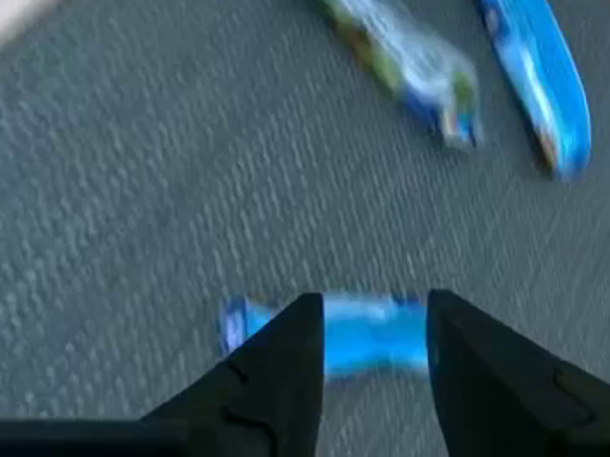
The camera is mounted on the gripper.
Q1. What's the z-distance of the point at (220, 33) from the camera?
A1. 25.8 cm

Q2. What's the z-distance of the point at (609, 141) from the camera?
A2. 35.2 cm

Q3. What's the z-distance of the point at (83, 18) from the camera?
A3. 23.5 cm

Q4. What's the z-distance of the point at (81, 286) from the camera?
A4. 21.6 cm

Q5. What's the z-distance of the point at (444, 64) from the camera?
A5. 27.8 cm

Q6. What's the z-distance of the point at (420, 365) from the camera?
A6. 24.1 cm

